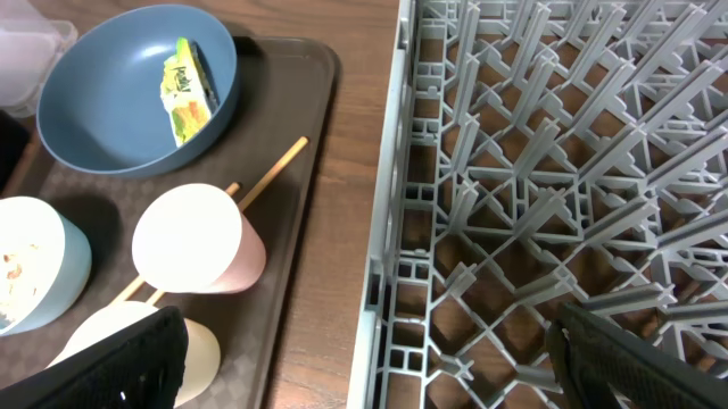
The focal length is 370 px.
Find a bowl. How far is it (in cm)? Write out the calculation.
Pixel: (105, 128)
Opposite edges: (42, 91), (238, 91)
Apparent size = 238 - 42 = 196 px
True size ≈ 19.8 cm
Distance from the camera = focal length * true size / apparent size = 370 * 19.8 / 196 = 37.4 cm
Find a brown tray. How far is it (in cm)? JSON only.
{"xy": [287, 64], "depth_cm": 40.6}
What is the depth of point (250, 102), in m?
0.391
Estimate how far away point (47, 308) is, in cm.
30.1
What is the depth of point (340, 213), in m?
0.336
